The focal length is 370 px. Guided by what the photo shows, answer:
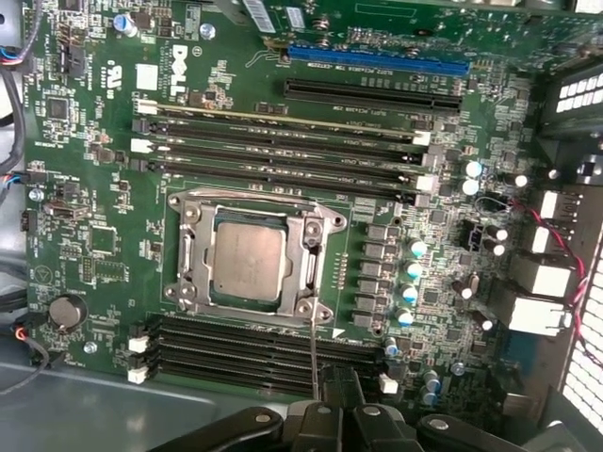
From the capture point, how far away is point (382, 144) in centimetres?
20.2

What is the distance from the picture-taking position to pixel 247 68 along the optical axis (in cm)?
20.4

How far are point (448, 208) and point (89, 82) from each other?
0.22m

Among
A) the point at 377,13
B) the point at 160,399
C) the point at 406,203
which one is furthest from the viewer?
the point at 160,399

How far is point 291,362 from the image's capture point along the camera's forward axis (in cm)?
23.1

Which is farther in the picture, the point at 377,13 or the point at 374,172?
the point at 374,172

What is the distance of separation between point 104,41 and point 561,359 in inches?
11.68

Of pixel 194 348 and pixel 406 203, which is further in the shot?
pixel 194 348

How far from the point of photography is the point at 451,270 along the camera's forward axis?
0.21 metres

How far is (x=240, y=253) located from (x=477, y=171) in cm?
13.6

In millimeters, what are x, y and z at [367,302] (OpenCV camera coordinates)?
(39, 40, 215)

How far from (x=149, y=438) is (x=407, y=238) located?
18.0cm

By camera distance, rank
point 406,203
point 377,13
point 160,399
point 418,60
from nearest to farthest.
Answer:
point 377,13 → point 418,60 → point 406,203 → point 160,399

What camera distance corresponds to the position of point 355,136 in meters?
0.20

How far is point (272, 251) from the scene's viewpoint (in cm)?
21.4

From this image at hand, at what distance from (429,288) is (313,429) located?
0.14 meters

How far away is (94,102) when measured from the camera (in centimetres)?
21.5

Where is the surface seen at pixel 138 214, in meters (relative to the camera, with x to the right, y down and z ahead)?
(-0.098, -0.012, 0.226)

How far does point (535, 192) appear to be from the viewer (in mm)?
195

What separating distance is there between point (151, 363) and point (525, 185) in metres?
0.24

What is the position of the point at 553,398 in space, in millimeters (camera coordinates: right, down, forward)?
(129, 84, 188)

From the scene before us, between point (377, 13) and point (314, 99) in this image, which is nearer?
point (377, 13)

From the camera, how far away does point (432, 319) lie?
8.68 inches
